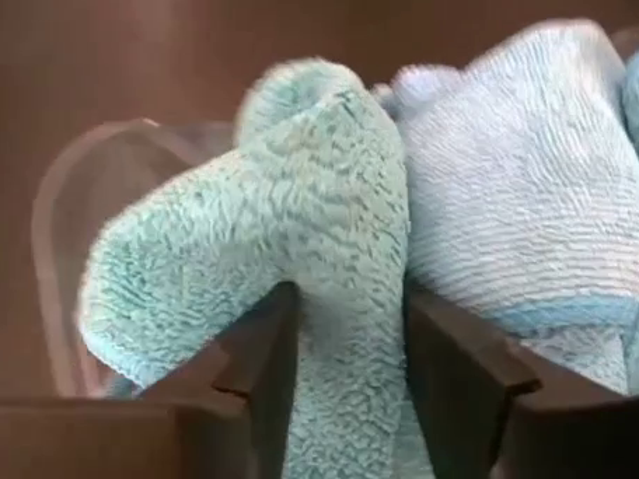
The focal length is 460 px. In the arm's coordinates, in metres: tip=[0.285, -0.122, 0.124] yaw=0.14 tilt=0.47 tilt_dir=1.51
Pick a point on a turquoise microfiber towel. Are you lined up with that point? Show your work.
Turquoise microfiber towel: pixel (531, 203)
Where the gripper would land: (345, 310)
Offset right in the picture: about 0.036 m
Offset up in the picture: about 0.023 m
Picture right, in the arm's axes = (cos(yaw), sin(yaw)) = (cos(0.14), sin(0.14)) = (0.990, 0.140)
Picture up, in the arm's axes = (-sin(yaw), cos(yaw)) = (-0.140, 0.990)
Move = offset right * picture right + offset up * picture up = 0.036 * (0.990, 0.140) + 0.023 * (-0.140, 0.990) = (0.032, 0.028) m
Goal = tip + move = (0.285, -0.122) + (0.032, 0.028) = (0.317, -0.094) m
Length of the move = sqrt(0.032^2 + 0.028^2) = 0.043 m
Lined up (within 0.02 m)? 0.043 >= 0.02, so no
